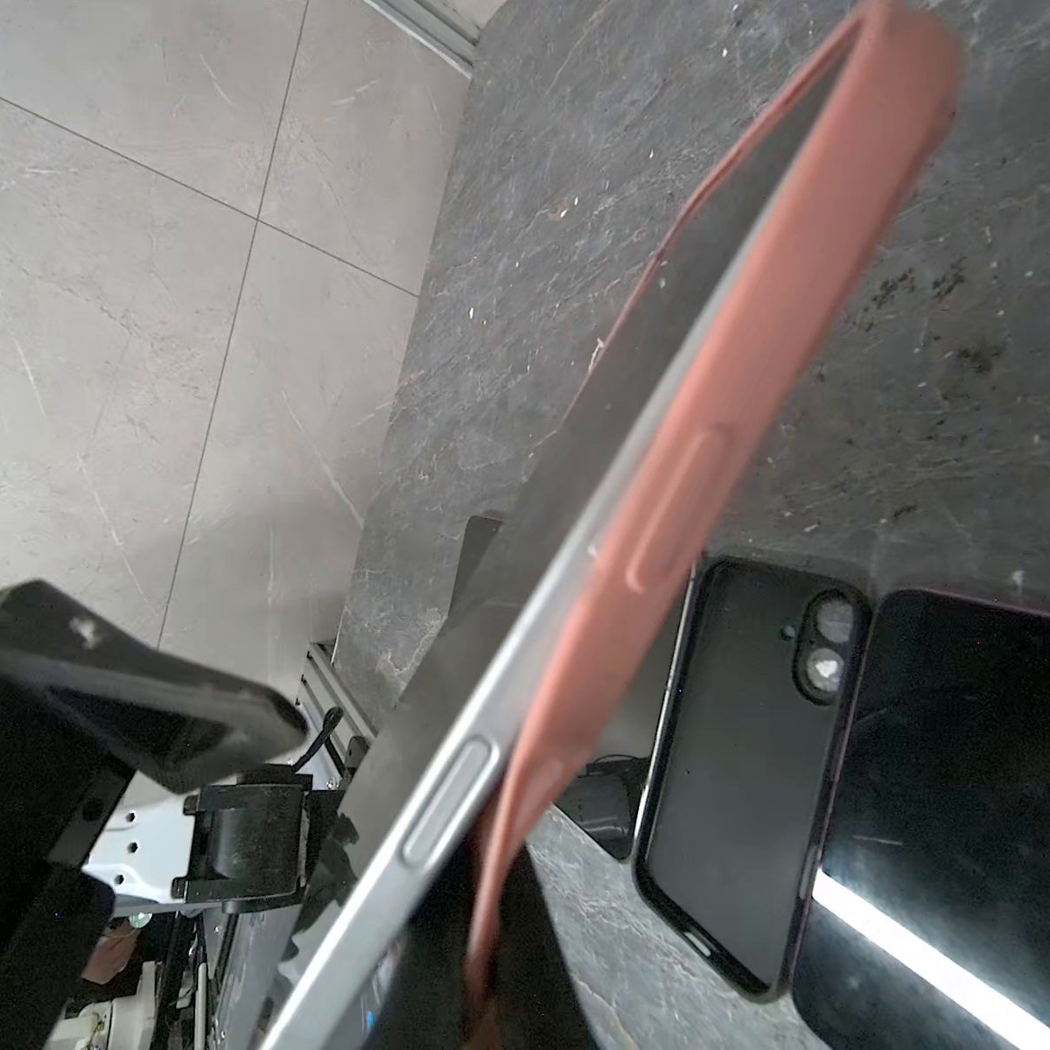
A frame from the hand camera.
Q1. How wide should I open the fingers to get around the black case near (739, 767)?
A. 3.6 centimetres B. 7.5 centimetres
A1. B

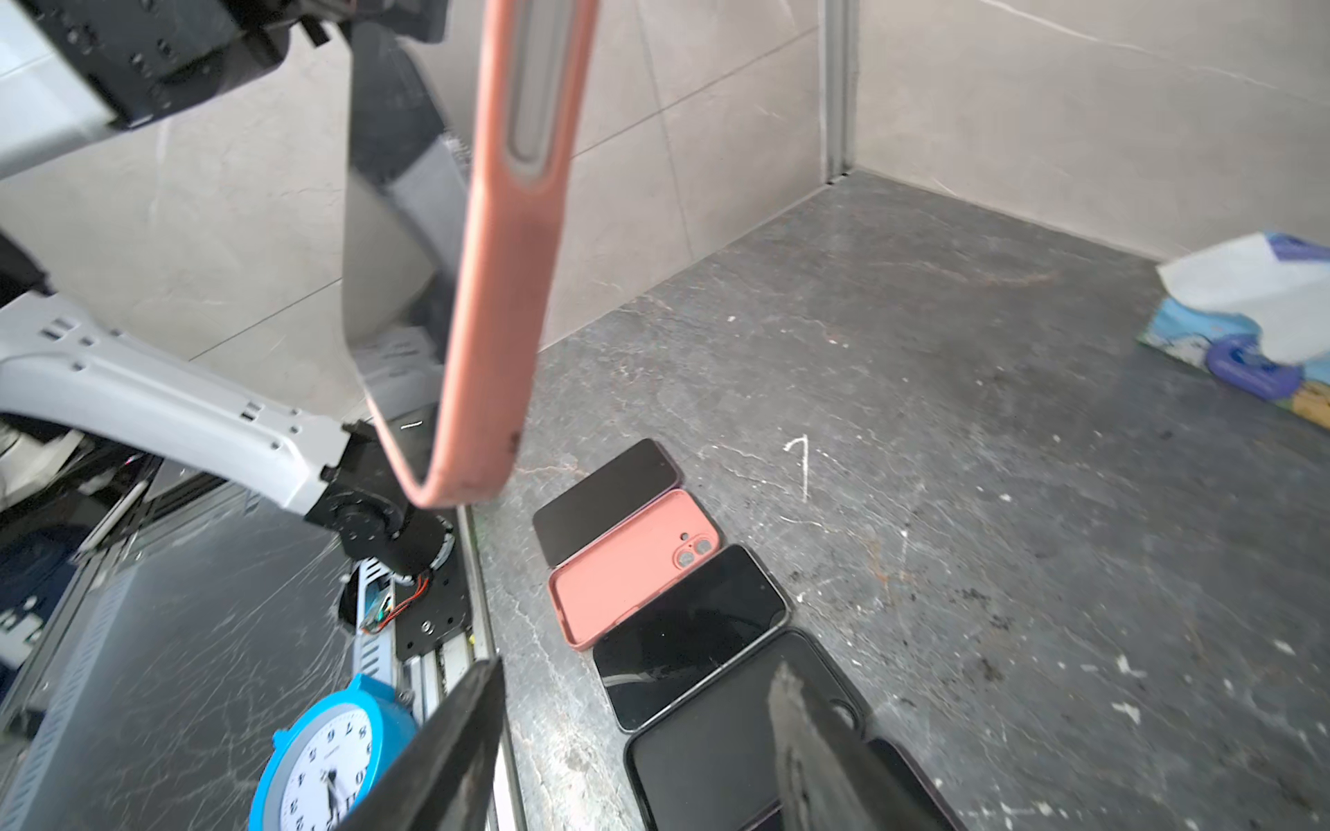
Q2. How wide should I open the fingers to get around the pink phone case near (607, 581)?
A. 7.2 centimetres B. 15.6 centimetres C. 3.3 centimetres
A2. A

